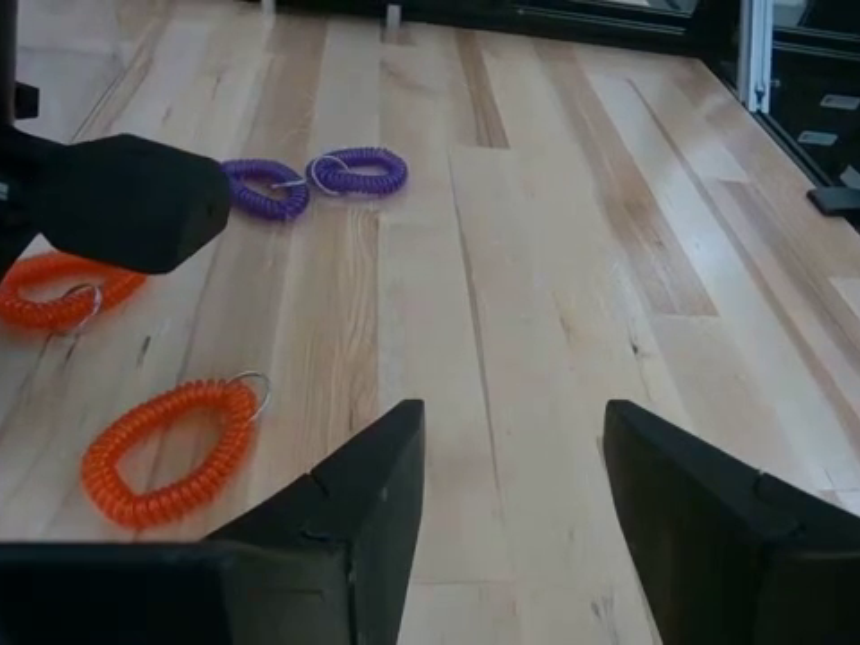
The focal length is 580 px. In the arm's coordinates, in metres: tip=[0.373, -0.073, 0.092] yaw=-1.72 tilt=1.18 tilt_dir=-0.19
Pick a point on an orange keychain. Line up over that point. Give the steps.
Orange keychain: pixel (167, 450)
Spot straight below the gripper: (462, 640)
Offset right in the picture ≈ -0.110 m
Offset up in the picture ≈ 0.056 m
Picture right, in the arm's axes = (cos(yaw), sin(yaw)) = (cos(-1.72), sin(-1.72)) = (-0.149, -0.989)
Picture up, in the arm's axes = (-sin(yaw), cos(yaw)) = (0.989, -0.149)
Move = offset right × picture right + offset up × picture up = -0.110 × (-0.149, -0.989) + 0.056 × (0.989, -0.149) = (0.072, 0.100) m
New position = tip + move = (0.373, -0.073) + (0.072, 0.100) = (0.445, 0.027) m
Distance to move = √(0.072² + 0.100²) = 0.123 m
Lined up before the move (within 0.02 m)? 0.123 ≥ 0.02, so no
